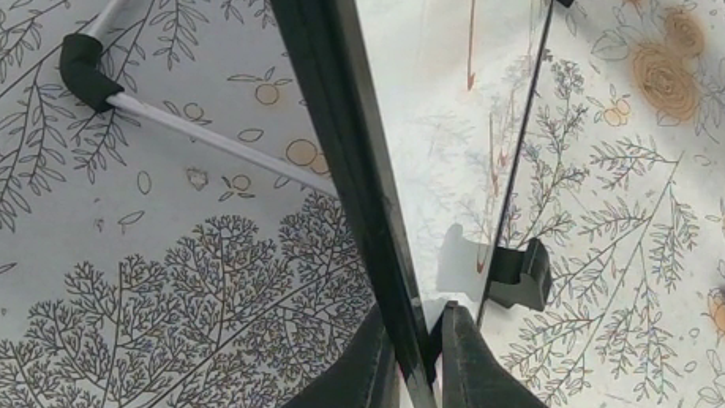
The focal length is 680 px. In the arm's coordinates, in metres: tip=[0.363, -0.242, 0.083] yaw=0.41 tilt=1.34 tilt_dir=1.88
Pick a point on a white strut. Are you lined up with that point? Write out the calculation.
White strut: pixel (188, 130)
Spot straight below the gripper: (326, 385)
Gap right in the picture ≈ -0.053 m
Gap up in the picture ≈ 0.074 m
Picture right, in the arm's axes = (cos(yaw), sin(yaw)) = (cos(0.41), sin(0.41)) = (0.917, 0.399)
Picture up, in the arm's axes = (-sin(yaw), cos(yaw)) = (-0.399, 0.917)
Move = gap right * picture right + gap up * picture up = -0.053 * (0.917, 0.399) + 0.074 * (-0.399, 0.917) = (-0.078, 0.047) m
New position = tip + move = (0.363, -0.242) + (-0.078, 0.047) = (0.285, -0.195) m
Distance to move = sqrt((-0.078)^2 + 0.047^2) = 0.091 m
Lined up (within 0.02 m)? 0.091 >= 0.02, so no
